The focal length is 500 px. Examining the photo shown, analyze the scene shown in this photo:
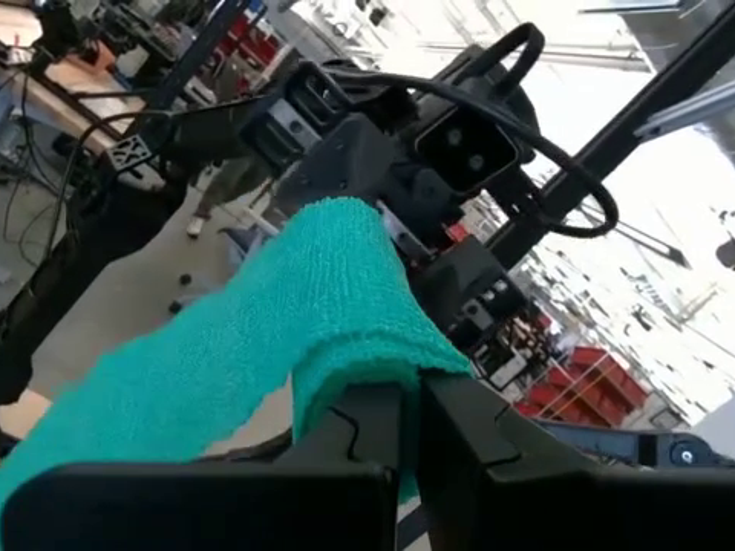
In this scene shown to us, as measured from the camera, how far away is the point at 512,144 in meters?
0.262

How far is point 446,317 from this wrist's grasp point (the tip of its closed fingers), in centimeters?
12.6

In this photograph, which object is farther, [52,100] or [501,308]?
[52,100]

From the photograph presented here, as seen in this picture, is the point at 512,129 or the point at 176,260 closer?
the point at 512,129

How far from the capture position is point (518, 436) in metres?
0.065

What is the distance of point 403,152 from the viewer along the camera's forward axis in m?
0.258

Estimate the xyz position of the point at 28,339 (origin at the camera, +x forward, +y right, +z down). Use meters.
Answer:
(0.500, -0.353, 0.066)

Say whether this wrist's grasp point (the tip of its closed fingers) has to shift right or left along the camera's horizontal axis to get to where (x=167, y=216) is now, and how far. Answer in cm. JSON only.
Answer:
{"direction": "left", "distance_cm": 19.7}

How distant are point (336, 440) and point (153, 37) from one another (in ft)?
11.504

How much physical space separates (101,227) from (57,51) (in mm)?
1818

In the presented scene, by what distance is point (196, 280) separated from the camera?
321.9cm

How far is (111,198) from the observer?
0.436m

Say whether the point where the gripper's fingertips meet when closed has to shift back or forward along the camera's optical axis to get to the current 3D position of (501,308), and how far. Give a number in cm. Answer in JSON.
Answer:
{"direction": "forward", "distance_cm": 17.0}

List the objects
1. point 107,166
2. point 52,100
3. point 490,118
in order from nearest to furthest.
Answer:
point 490,118 < point 107,166 < point 52,100

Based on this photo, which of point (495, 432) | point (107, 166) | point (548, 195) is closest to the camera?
point (495, 432)

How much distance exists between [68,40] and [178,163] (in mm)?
1799

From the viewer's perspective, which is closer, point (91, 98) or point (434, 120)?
point (434, 120)

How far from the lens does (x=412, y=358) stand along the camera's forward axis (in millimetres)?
87

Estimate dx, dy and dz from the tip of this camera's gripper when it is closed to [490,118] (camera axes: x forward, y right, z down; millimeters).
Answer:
(148, 57, -101)

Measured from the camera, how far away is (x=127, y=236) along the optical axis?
46.0 centimetres

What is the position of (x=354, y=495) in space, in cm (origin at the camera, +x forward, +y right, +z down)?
(3.4, -0.1, 1.5)

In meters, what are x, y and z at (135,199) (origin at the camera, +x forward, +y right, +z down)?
(0.442, -0.211, -0.069)

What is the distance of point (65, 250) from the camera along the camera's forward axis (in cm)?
46.3

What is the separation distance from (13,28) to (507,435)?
245.0 cm

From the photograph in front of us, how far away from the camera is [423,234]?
0.271 m

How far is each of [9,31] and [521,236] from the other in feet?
7.044

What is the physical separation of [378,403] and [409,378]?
0.48 inches
